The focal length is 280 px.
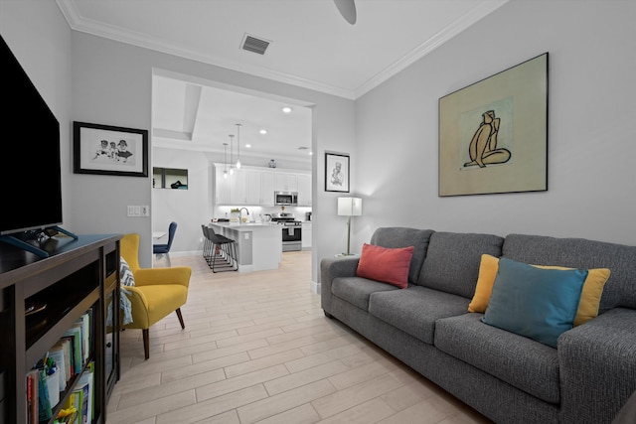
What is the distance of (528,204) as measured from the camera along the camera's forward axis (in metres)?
2.17

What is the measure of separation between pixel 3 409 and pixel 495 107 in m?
3.09

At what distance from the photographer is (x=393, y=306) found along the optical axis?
2.04 meters

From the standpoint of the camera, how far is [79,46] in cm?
261

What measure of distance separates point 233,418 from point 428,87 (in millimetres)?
3289

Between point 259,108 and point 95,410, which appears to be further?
point 259,108

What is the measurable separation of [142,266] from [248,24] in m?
2.61

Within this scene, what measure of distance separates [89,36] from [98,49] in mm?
124

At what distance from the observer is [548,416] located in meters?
1.21

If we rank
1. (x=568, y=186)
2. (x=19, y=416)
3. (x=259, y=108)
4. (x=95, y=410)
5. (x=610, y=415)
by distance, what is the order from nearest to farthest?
(x=19, y=416) < (x=610, y=415) < (x=95, y=410) < (x=568, y=186) < (x=259, y=108)

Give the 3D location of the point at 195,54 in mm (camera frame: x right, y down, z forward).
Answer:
(-1359, -1749, 3102)

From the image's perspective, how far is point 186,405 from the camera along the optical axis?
1.64m

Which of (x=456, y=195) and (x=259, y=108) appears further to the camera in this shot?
(x=259, y=108)

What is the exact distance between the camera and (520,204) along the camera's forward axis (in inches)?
87.3

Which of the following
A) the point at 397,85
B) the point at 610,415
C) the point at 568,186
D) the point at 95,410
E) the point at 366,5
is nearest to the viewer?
the point at 610,415

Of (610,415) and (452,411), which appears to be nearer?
(610,415)

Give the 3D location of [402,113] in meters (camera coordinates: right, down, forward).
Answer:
(1.00, -1.16, 3.31)

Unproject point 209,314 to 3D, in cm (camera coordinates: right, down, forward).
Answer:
(-120, 113, 309)

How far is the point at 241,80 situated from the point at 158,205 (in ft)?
15.6

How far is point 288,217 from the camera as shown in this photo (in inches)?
335

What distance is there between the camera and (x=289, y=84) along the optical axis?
367 centimetres

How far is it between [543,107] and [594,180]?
62 cm

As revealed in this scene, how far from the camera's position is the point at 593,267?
5.16ft
